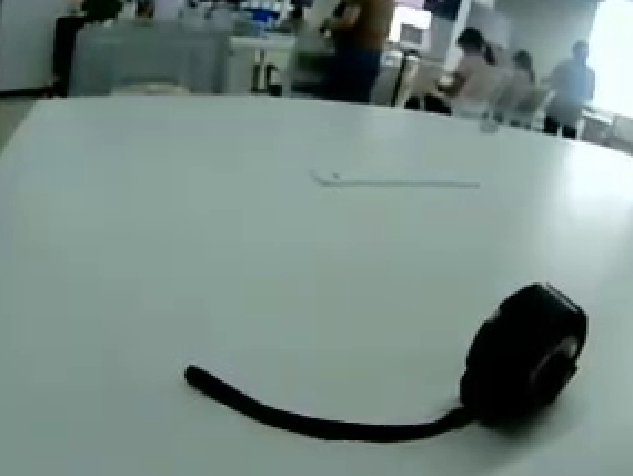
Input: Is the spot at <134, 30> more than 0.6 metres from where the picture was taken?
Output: yes
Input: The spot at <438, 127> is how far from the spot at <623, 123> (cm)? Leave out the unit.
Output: 487.0
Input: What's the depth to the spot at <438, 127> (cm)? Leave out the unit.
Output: 119.0
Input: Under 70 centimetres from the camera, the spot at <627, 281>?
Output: yes
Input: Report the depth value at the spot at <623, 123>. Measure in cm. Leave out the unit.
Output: 462.3
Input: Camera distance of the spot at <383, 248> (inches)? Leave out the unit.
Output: 19.3
